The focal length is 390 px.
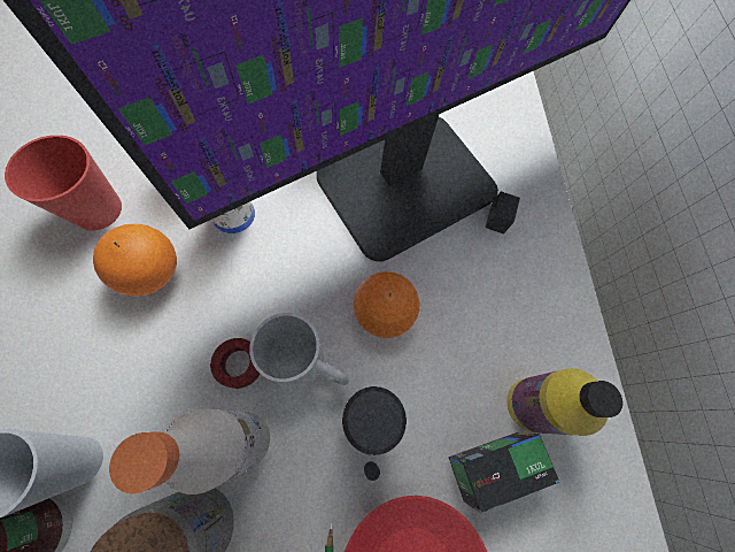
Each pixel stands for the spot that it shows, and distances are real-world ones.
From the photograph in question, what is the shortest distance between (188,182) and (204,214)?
50 millimetres

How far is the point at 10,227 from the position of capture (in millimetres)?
497

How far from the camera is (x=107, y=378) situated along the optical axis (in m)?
0.441

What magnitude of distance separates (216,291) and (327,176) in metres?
0.213

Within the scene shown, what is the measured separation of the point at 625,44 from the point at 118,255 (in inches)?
30.14

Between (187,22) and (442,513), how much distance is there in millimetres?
458

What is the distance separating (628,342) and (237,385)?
59.2 cm

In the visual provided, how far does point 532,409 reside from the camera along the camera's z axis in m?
0.397

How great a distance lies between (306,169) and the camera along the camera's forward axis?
0.387 meters

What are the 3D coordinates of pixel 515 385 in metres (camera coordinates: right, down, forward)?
(0.172, 0.128, 0.454)

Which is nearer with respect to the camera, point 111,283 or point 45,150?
point 111,283

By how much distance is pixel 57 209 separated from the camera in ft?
1.427

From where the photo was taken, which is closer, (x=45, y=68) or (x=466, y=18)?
(x=466, y=18)

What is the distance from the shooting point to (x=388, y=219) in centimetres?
52.2

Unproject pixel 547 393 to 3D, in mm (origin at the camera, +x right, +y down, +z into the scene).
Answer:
(171, 112, 369)

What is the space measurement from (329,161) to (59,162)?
0.340m

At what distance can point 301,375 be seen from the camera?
37.3 centimetres

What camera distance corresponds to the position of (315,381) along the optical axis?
45.3cm

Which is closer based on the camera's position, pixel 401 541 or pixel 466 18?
pixel 466 18

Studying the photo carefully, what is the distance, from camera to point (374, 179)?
0.542 m

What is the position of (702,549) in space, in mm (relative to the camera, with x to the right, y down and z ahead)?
(436, 356, 506)

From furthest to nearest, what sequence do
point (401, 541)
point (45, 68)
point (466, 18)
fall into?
point (45, 68) → point (401, 541) → point (466, 18)

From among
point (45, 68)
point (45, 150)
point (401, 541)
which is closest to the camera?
point (401, 541)
